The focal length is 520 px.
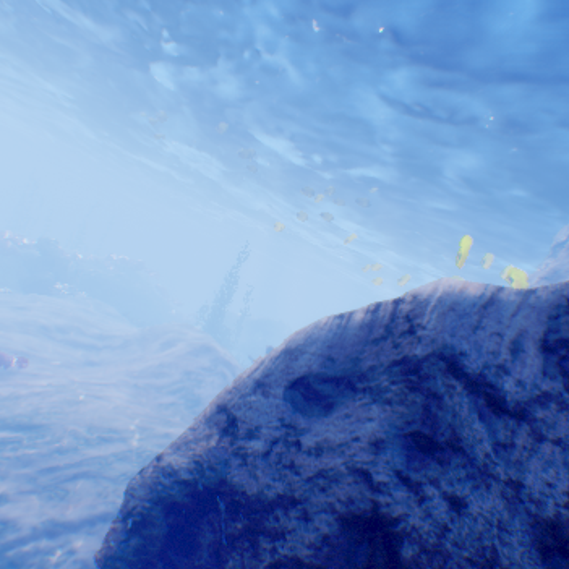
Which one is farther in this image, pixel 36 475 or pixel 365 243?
pixel 365 243

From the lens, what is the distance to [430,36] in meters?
11.7

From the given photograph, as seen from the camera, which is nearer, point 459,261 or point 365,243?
point 459,261

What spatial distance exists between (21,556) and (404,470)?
6402mm

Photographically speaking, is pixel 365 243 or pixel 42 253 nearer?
pixel 42 253

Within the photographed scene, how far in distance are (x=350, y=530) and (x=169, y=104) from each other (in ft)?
80.8

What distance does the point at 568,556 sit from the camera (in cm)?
336

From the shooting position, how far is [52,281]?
3289cm

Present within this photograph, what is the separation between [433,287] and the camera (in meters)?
4.79

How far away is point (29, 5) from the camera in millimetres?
20000

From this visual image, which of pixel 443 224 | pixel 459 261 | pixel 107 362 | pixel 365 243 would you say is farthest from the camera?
pixel 365 243

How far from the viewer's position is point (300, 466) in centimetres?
487

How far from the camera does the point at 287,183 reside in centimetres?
3140

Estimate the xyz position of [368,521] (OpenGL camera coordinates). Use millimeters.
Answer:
(656, -1837, -4235)

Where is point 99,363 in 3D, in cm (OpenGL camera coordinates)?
(-724, -302, -2042)

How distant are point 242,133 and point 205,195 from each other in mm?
25329

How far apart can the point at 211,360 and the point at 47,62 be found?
19813mm

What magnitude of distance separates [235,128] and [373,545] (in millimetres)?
23006

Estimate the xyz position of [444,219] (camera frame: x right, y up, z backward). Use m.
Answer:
(7.79, 3.26, -25.24)

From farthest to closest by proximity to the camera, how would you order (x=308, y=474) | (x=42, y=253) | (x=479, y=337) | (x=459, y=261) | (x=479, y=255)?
(x=42, y=253) → (x=479, y=255) → (x=459, y=261) → (x=308, y=474) → (x=479, y=337)

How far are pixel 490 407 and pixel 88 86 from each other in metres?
30.1

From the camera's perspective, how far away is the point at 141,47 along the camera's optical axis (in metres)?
19.5

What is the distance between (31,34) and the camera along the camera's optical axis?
77.3 ft
